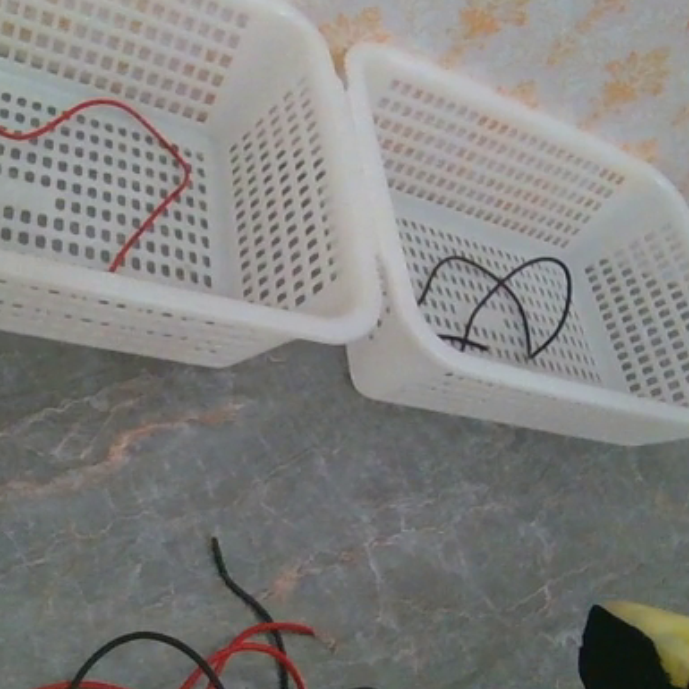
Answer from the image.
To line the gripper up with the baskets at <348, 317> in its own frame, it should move 4.3 cm right and 4.8 cm down.
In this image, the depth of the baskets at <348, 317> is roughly 33.9 cm.
